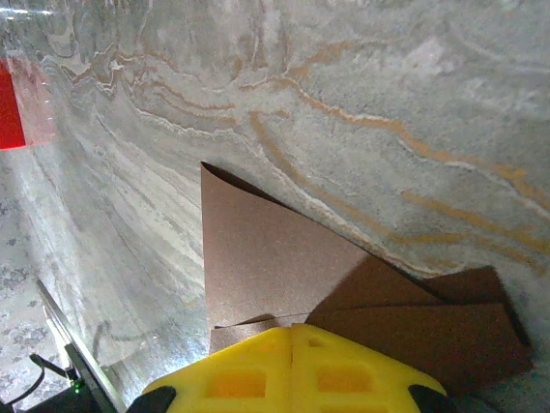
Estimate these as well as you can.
From where this photo was taken, how far away is point (237, 14)? Answer in a sentence. Answer: The camera sees point (237, 14) at a depth of 7.8cm.
For the brown paper at pixel (277, 260) and the marble table at pixel (412, 86), how much farther from the camera is the first? Answer in a sentence. Answer: The difference in camera distance, the brown paper at pixel (277, 260) minus the marble table at pixel (412, 86), is 3.7cm.
What is the true 3D distance from the marble table at pixel (412, 86) to the brown paper at pixel (277, 260)? Answer in a sentence. Answer: Taking depth into account, the marble table at pixel (412, 86) and the brown paper at pixel (277, 260) are 5.2cm apart.
Which of these is closer to the viewer: point (11, 120) or point (382, 288)? Answer in a sentence. Answer: Checking point (11, 120) against point (382, 288), the one with less depth is point (382, 288).
